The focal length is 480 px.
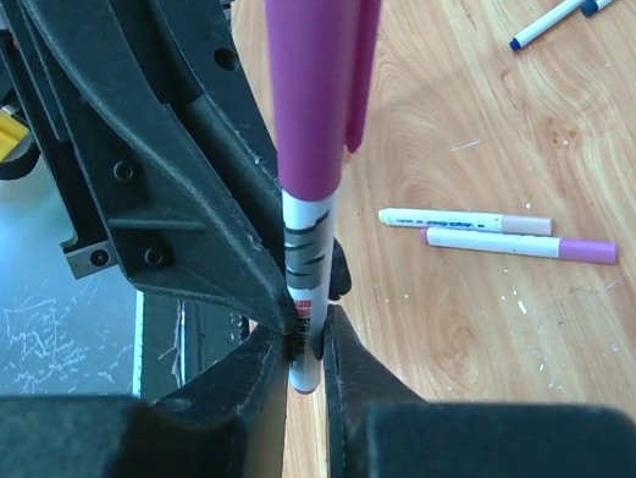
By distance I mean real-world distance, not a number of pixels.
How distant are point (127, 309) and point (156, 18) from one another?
0.401 metres

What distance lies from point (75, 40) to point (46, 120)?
40 millimetres

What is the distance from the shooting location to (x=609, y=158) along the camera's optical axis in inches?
11.83

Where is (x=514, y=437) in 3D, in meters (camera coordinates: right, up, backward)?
(0.013, -0.013, -0.031)

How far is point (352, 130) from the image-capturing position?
0.074 m

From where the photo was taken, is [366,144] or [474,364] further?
[366,144]

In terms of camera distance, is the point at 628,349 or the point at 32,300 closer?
the point at 628,349

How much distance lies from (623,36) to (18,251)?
0.727 m

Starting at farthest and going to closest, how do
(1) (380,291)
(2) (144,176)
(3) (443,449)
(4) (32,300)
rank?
(4) (32,300) → (1) (380,291) → (2) (144,176) → (3) (443,449)

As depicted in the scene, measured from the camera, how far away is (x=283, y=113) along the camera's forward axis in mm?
69

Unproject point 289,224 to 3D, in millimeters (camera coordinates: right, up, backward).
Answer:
(-5, 3, -92)

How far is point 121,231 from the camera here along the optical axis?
6.12 inches

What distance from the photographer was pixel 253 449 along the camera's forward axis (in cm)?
7.1

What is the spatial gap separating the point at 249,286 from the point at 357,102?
0.063 metres

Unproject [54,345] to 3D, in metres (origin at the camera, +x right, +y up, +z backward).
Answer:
(-0.296, -0.119, -0.532)

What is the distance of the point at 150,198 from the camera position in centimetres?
15.5

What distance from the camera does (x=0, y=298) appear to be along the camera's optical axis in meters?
0.636

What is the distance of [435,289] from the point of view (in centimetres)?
32.8

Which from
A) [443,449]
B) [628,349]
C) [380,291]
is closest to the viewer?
[443,449]

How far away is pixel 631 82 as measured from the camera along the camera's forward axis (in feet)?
1.024

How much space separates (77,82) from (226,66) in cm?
4.3

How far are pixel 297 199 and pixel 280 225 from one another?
3.8 centimetres

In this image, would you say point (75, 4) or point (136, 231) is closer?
point (75, 4)
